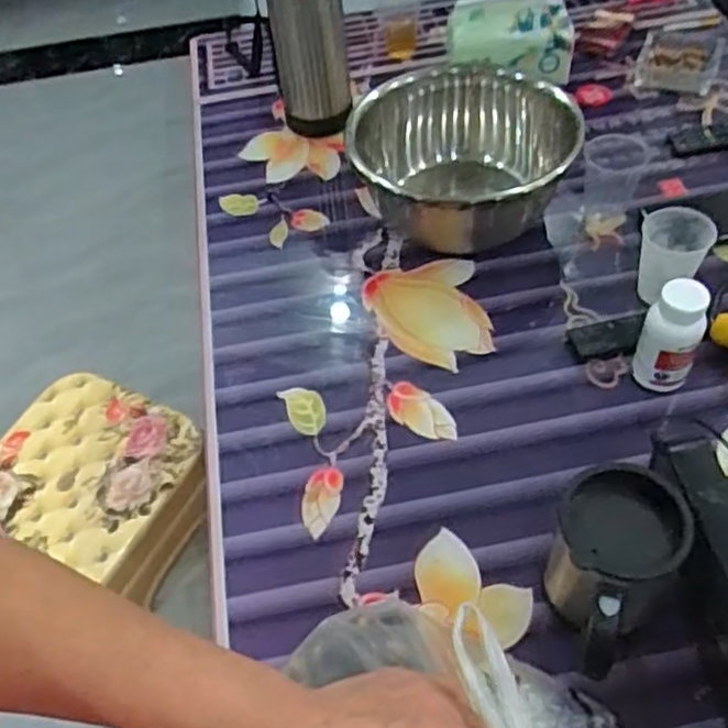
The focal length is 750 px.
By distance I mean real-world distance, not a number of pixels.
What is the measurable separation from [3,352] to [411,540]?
1.411 meters

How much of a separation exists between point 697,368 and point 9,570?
0.625 metres

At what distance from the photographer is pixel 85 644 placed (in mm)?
334

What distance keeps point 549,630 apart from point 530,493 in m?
0.116

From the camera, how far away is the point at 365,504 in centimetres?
65.7

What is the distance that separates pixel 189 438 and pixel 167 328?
91.8cm

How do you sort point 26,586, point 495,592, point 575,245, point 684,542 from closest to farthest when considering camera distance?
1. point 26,586
2. point 684,542
3. point 495,592
4. point 575,245

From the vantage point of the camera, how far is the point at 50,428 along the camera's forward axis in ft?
3.252

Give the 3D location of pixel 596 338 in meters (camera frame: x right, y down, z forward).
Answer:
(0.226, -0.025, 0.730)

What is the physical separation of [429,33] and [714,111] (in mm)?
452

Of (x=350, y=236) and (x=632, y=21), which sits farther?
(x=632, y=21)

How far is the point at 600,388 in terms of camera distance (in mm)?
710

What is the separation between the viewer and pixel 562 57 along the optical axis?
101.2cm

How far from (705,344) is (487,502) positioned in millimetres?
279

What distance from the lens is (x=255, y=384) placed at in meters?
0.751

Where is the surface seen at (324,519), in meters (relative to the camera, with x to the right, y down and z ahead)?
(-0.034, 0.134, 0.649)

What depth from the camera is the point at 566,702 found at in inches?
17.64

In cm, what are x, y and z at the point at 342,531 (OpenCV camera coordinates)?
(-1.8, 14.3, 64.2)

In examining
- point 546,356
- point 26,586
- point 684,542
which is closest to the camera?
point 26,586

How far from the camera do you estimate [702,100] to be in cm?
97.7

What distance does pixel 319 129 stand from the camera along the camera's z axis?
39.88 inches

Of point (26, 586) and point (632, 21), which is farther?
point (632, 21)

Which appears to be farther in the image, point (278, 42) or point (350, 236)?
point (278, 42)
